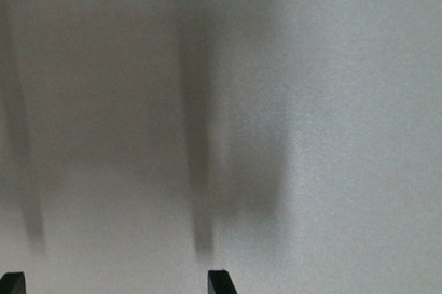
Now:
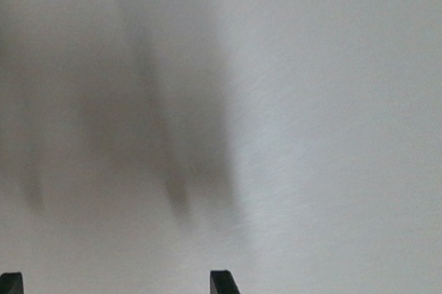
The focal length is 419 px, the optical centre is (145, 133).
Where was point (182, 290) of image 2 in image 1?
[250, 288]
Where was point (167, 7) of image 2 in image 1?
out of view
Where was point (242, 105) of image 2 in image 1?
[390, 63]
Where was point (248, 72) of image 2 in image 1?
[413, 18]
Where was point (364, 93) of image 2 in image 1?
out of view
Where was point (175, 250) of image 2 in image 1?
[252, 239]
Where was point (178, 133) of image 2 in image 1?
[291, 88]
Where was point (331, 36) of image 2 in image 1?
out of view
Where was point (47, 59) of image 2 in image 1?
out of view
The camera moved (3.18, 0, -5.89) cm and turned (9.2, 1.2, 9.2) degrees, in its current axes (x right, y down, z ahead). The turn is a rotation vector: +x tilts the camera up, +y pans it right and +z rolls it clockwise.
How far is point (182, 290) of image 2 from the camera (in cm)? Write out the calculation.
In image 1: (250, 288)
Lens distortion: small
Corrected for the turn = (250, 288) rotated by (-9.2, -1.2, -9.2) degrees = (279, 348)
Disparity in x = 279 - 182 = 97 px
Pixels from centre = 279 - 145 = 134 px
Depth = (focal length · move right - pixels from centre · move ahead) / disparity = (419 · 3.18 - 134 · (-5.89)) / 97 = (1332.42 - (-789.26)) / 97 = 2121.68 / 97 = 21.9 cm
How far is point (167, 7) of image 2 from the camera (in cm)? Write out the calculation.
In image 1: out of view, so can't triangulate
Depth ≈ 20.9 cm
